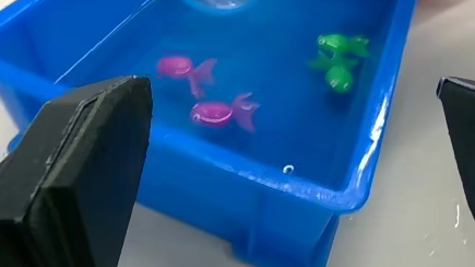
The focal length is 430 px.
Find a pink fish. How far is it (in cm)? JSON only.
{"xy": [214, 115], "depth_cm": 24.2}
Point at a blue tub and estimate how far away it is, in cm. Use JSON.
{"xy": [272, 189], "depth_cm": 15.5}
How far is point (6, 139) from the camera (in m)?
0.238
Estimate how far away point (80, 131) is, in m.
0.065
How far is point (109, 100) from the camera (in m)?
0.073
